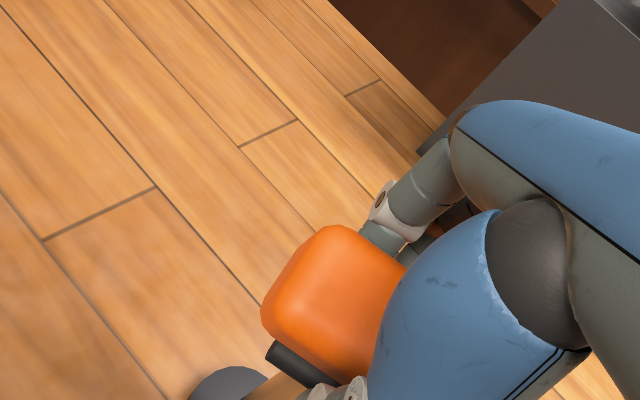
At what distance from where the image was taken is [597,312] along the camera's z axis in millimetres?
87

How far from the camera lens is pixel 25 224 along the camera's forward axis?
0.46 meters

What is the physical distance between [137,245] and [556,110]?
0.46m

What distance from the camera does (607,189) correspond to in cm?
9.5

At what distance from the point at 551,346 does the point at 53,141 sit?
0.56 meters

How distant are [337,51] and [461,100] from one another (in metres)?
1.07

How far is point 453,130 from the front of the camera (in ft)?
0.61

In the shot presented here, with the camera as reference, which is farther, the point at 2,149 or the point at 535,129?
the point at 2,149

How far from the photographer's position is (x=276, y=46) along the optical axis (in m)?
0.83

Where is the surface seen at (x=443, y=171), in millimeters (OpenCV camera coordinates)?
(56, -13, 203)

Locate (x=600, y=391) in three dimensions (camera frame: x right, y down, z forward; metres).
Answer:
(0.448, 0.306, 0.715)

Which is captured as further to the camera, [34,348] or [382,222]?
[34,348]

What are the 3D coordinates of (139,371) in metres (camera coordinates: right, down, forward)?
(-0.174, 0.165, 0.431)

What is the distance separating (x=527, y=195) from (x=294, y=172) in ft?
1.84

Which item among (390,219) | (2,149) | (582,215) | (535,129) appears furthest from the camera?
(2,149)

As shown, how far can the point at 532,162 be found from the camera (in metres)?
0.12

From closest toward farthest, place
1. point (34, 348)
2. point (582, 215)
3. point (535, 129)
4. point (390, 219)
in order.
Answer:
point (582, 215) < point (535, 129) < point (390, 219) < point (34, 348)

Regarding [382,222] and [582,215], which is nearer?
[582,215]

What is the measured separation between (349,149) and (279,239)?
0.24m

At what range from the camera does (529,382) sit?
11.1 centimetres

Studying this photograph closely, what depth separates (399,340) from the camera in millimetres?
127

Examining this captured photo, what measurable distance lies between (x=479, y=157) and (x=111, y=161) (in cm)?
49.8

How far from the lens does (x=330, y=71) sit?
86.8cm
